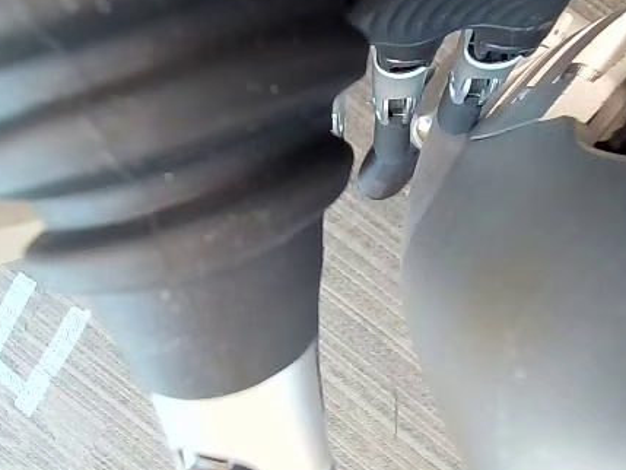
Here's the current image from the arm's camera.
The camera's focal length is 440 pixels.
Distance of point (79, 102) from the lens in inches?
1.8 inches
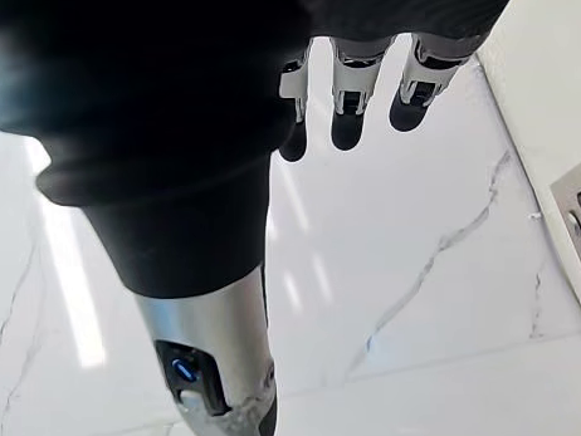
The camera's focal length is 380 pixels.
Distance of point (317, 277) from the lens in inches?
22.3 inches
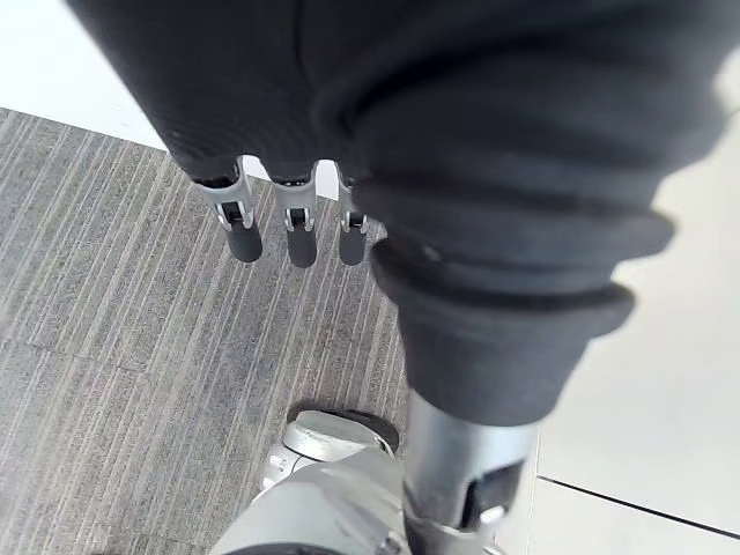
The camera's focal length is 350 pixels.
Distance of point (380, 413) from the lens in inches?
23.2 inches
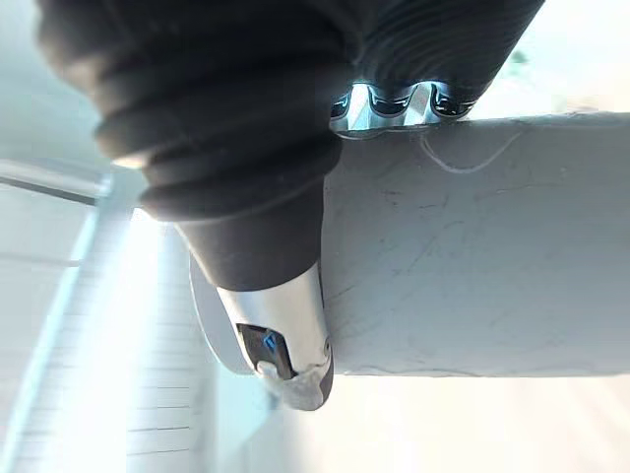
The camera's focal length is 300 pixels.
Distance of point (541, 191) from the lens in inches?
3.0 inches
